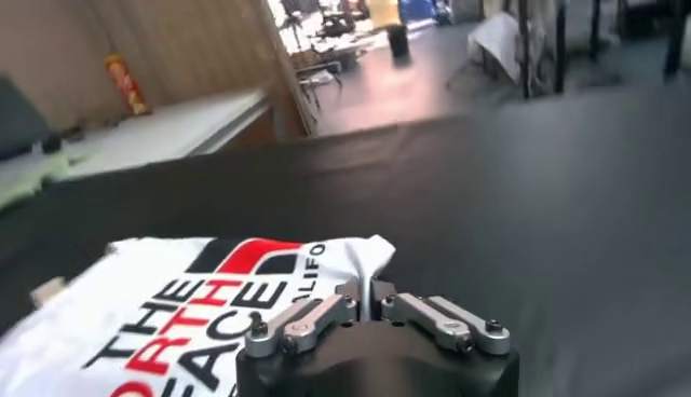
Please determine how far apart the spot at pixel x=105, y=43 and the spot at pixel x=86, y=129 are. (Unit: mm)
about 349 millimeters

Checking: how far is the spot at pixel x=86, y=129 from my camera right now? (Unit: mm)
about 1341 millimeters

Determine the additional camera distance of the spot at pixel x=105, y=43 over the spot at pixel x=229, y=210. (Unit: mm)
about 951 millimeters

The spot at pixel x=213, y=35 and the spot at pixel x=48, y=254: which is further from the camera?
the spot at pixel x=213, y=35

